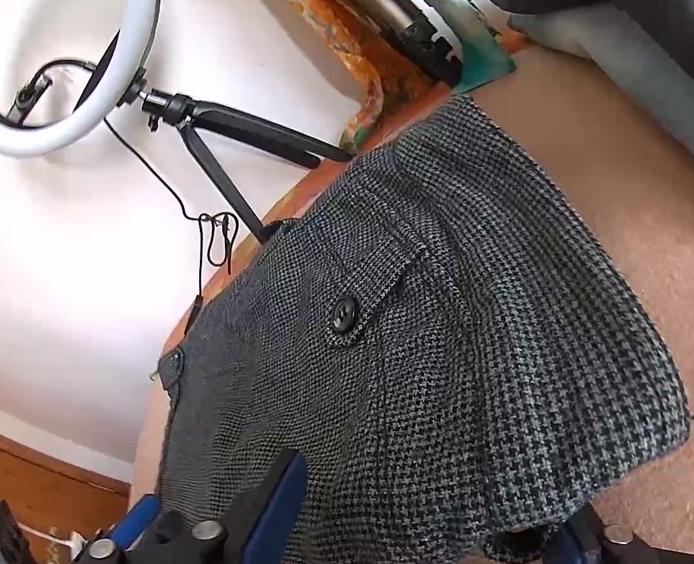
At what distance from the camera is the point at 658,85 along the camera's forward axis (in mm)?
95

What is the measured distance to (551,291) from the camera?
3.50 inches

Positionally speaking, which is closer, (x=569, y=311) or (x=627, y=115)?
(x=569, y=311)

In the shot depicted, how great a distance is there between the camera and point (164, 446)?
0.34 m

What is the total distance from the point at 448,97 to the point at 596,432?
0.28 m

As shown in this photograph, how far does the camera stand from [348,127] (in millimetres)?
349

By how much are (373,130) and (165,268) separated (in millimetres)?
386

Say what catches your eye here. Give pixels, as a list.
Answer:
- houndstooth pants (401, 370)
- ring light (58, 39)

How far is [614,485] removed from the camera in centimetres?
7.2

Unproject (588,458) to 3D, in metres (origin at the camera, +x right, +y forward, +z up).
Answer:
(0.046, 0.057, -0.033)

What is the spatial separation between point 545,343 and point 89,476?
1.81m

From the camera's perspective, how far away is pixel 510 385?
78 millimetres

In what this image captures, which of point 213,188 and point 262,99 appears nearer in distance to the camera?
point 262,99

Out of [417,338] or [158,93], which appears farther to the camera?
[158,93]

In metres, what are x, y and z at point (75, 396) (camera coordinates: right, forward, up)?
(-0.849, 0.930, -0.292)

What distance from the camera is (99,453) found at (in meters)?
1.35

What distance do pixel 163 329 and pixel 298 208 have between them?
43.8cm

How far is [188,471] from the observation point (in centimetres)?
25.6
